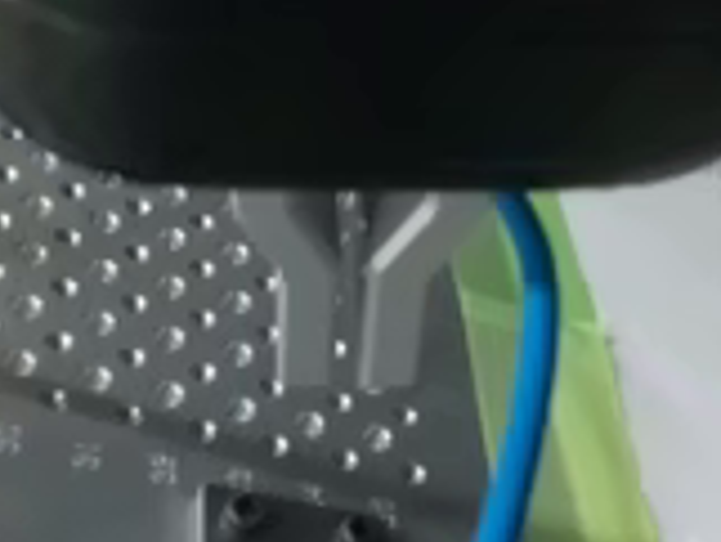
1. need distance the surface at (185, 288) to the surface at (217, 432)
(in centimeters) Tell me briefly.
5.0 cm
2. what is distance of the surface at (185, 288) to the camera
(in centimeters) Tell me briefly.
38.2 cm or so.
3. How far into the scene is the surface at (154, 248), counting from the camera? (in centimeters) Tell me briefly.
The camera is 38.8 cm from the surface at (154, 248).
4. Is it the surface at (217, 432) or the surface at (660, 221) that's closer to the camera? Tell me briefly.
The surface at (217, 432), by the look of it.
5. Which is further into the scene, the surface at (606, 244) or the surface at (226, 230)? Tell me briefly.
The surface at (606, 244) is further.
